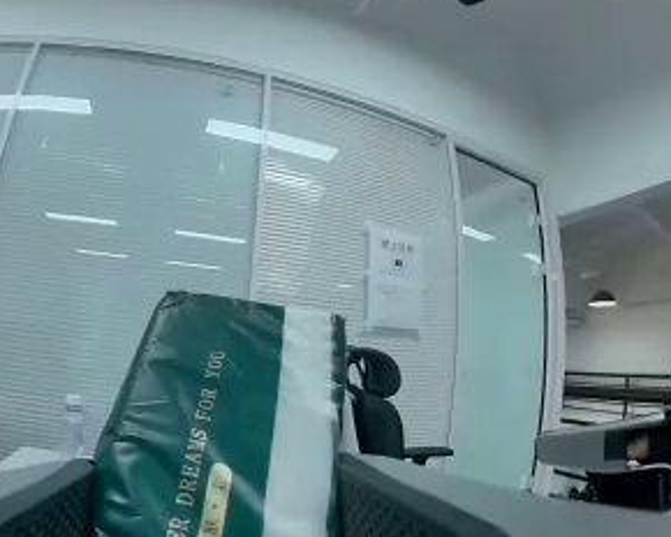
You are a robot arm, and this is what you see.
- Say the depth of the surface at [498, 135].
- 239.3 centimetres
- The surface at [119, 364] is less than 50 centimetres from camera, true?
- no
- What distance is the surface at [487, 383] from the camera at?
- 196.5 centimetres
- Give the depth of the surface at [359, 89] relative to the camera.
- 186.4 centimetres
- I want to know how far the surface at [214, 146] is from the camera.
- 137.8 centimetres
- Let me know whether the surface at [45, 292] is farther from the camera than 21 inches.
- yes
